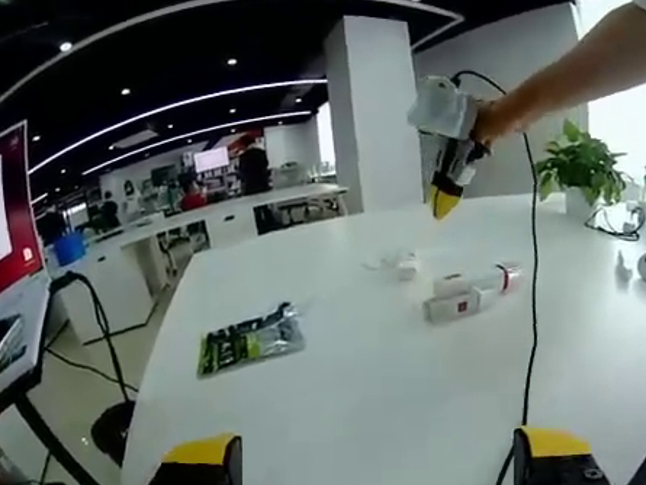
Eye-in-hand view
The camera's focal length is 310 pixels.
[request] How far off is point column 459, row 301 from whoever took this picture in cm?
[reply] 39.4 cm
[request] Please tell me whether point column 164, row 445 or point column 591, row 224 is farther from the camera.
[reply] point column 591, row 224
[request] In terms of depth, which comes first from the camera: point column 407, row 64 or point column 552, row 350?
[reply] point column 552, row 350
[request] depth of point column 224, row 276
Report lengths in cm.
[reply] 74.8 cm
